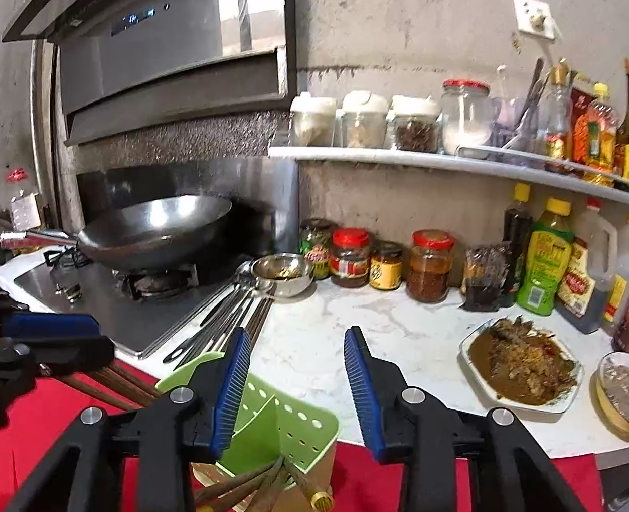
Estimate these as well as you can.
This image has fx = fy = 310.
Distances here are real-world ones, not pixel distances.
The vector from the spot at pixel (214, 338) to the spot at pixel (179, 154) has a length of 52.4 centimetres.
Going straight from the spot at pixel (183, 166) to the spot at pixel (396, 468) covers 81.0 centimetres.
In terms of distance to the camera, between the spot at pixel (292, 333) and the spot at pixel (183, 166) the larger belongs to the spot at pixel (183, 166).
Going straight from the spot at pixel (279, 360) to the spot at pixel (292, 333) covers 7.1 centimetres.
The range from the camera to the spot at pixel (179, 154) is 74.7 centimetres.
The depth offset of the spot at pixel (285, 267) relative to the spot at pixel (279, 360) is 19.4 centimetres.
